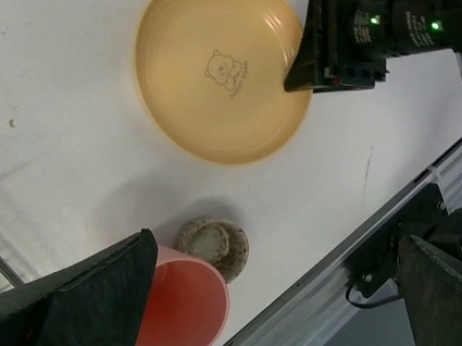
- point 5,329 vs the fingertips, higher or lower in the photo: lower
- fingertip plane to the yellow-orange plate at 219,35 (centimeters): 33
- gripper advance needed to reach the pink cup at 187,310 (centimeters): 8
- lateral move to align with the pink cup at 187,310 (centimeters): left 9
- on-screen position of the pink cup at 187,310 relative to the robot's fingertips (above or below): below
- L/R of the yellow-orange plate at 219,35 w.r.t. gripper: left
